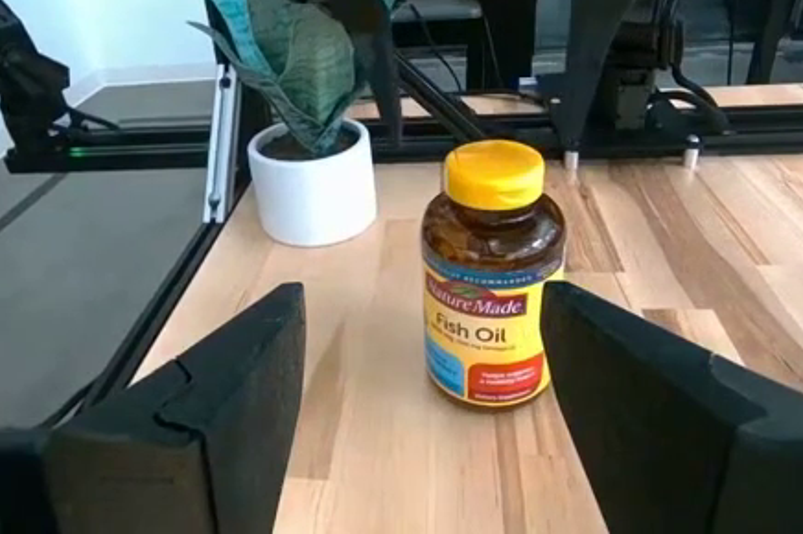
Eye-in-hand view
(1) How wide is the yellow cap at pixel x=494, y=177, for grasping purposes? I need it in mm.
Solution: 42 mm
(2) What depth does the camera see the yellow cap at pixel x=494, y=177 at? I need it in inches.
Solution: 10.0 in
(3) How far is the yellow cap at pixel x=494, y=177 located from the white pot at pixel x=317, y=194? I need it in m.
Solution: 0.215 m
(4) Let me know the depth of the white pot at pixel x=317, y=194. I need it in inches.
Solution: 17.6 in
